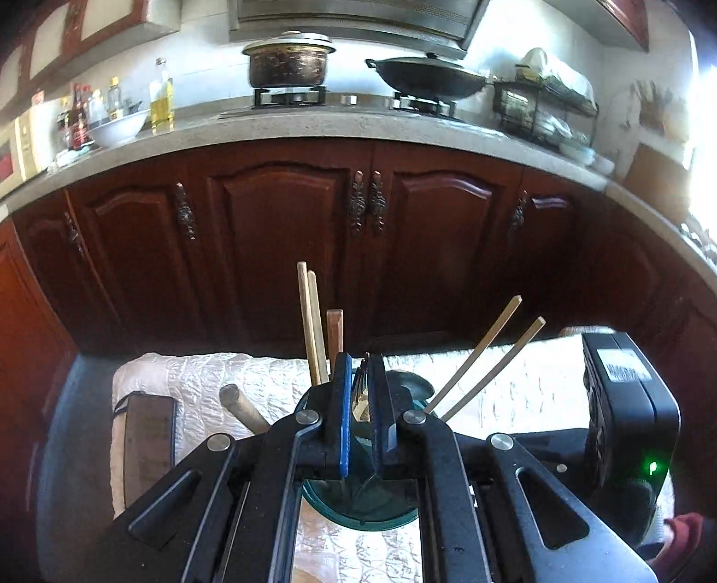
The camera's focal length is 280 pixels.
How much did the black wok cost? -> Can't tell from the photo.
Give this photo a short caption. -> Gripper over a utensil holder in a kitchen
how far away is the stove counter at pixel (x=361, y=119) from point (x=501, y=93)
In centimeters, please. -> I get 89 centimetres.
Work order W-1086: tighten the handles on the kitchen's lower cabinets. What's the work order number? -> The work order number is W-1086.
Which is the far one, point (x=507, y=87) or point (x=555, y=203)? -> Point (x=507, y=87), I'd say.
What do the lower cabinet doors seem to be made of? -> Dark reddish wood
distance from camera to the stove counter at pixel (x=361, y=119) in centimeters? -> Maybe 48 centimetres.
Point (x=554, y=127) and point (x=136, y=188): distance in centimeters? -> About 141 centimetres.
